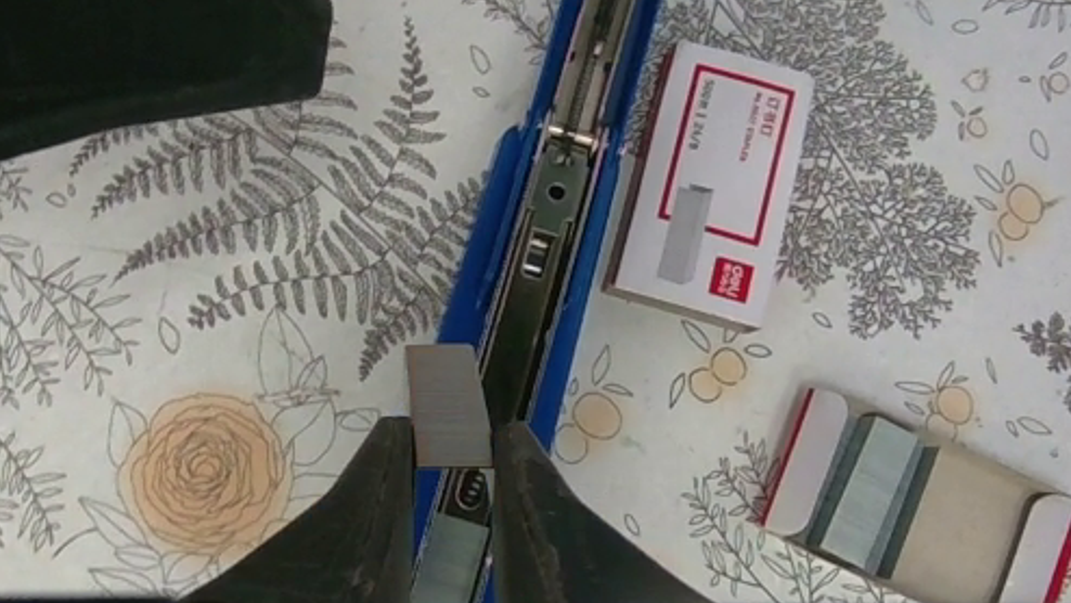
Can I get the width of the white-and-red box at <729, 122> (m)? 0.039 metres or so.
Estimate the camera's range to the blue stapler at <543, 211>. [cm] Roughly 21.8 centimetres.
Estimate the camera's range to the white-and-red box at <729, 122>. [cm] Looks like 23.9 centimetres.
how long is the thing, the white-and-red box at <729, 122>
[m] I'd guess 0.068 metres.
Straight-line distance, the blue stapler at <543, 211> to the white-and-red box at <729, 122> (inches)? That's roughly 2.3 inches.
